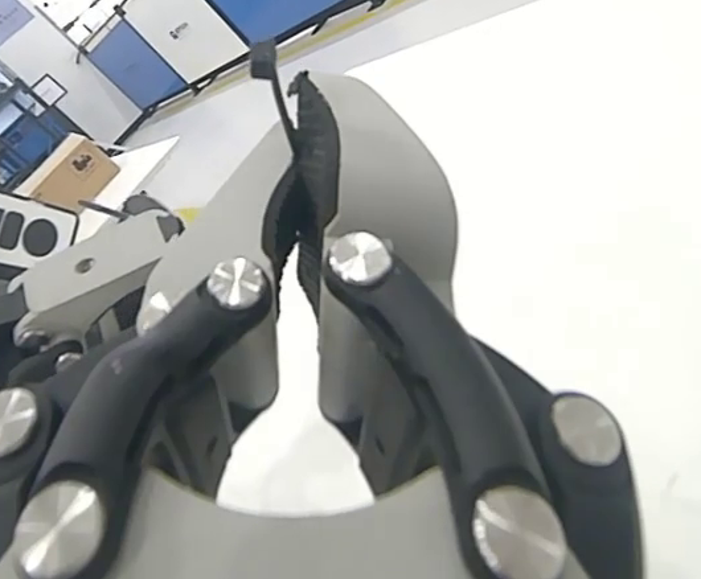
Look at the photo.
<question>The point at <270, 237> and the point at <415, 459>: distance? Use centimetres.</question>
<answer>4.1 cm</answer>
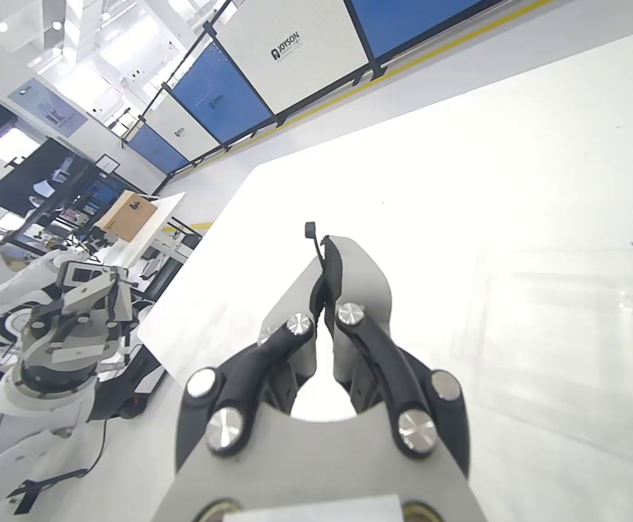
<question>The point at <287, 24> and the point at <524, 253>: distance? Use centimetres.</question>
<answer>276.7 cm</answer>
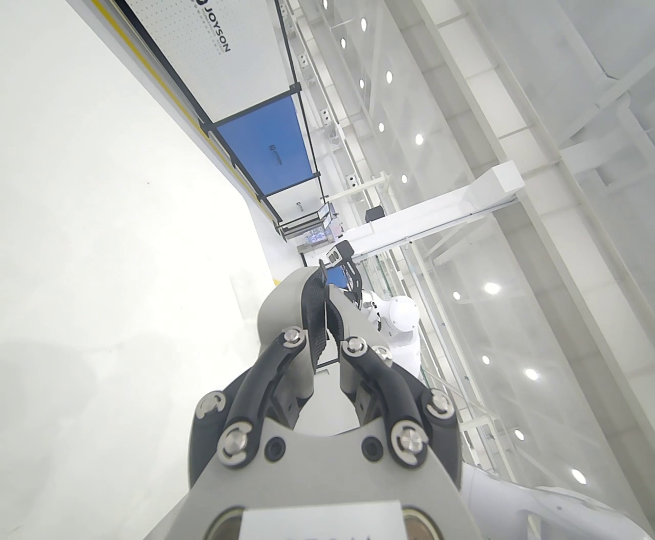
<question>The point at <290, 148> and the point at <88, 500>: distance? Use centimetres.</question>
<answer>304.6 cm</answer>
